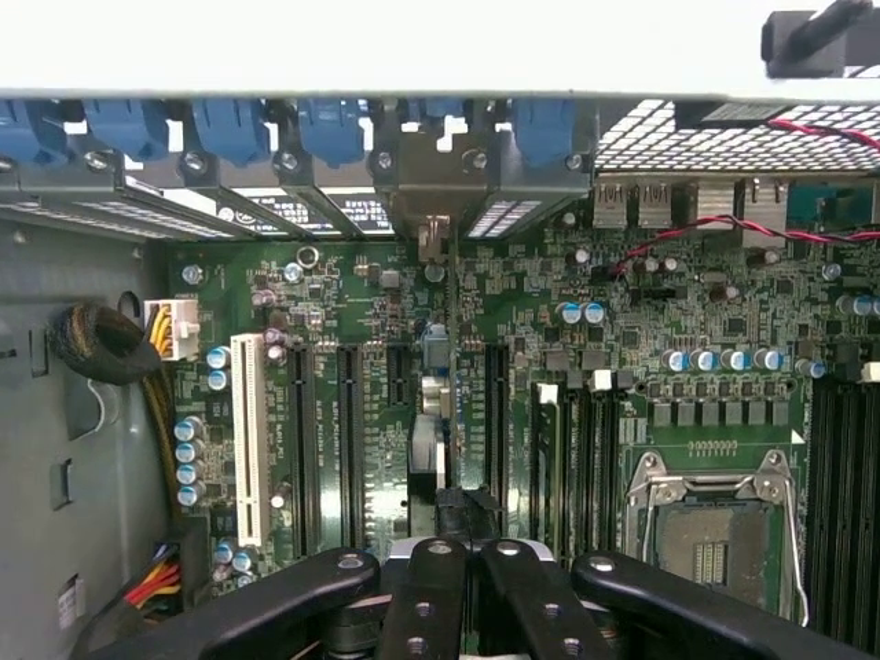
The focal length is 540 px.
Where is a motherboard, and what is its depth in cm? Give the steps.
Position in the image: (624, 398)
Opposite edges: (176, 386), (812, 415)
Size in the image = sqrt((812 - 176)**2 + (415 - 386)**2) = 637 px
Real size ~ 27.4 cm
Distance from the camera = focal length * real size / size in the image = 540 * 27.4 / 637 = 23.2 cm
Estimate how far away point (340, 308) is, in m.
0.226
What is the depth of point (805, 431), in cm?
23.5
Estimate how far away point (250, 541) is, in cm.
21.9
